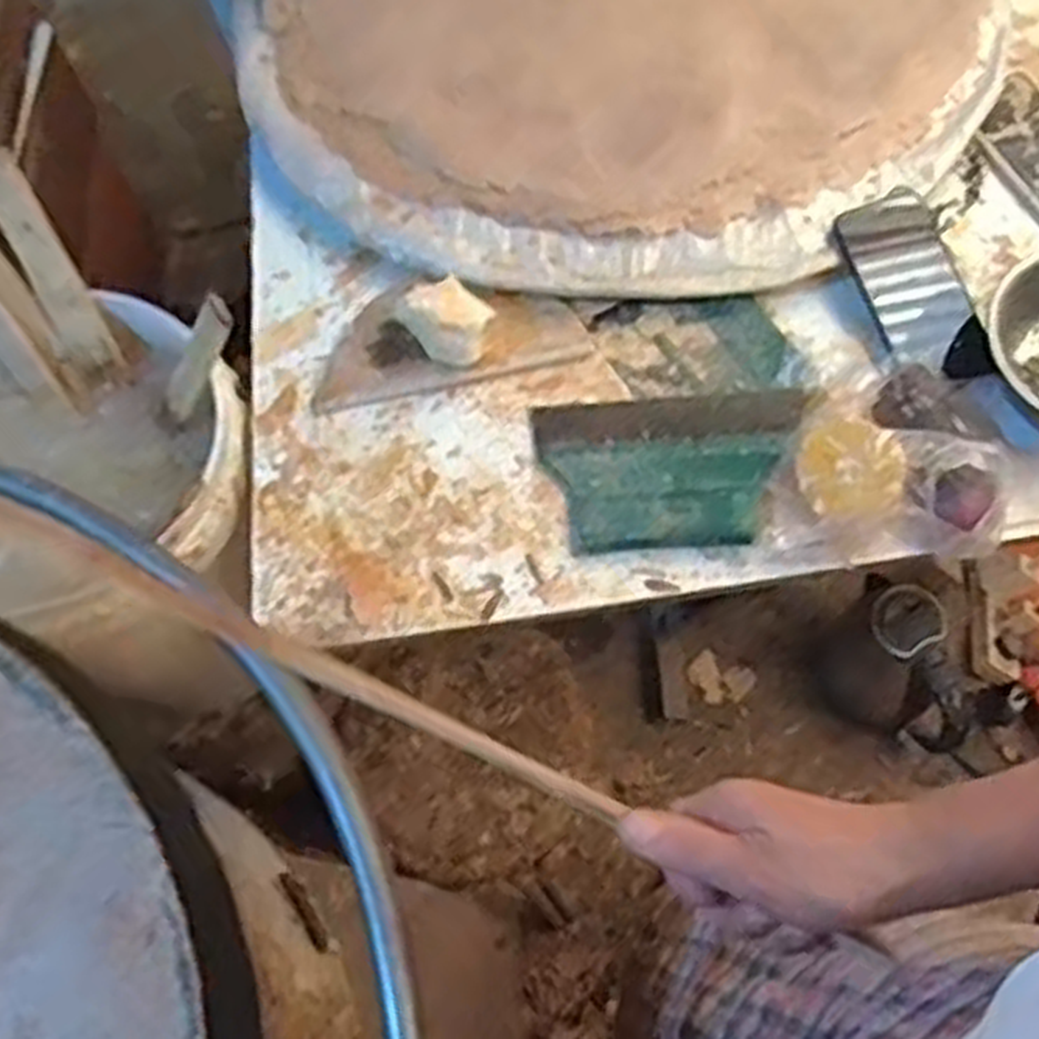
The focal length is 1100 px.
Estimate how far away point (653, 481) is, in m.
0.776
